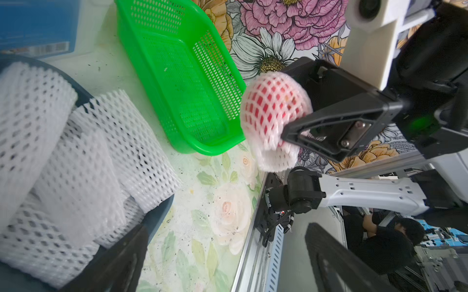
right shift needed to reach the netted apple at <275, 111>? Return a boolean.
True
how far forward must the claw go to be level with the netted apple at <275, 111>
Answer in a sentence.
The remaining forward travel before the fingers are even with the netted apple at <275, 111> is 7.7 centimetres.
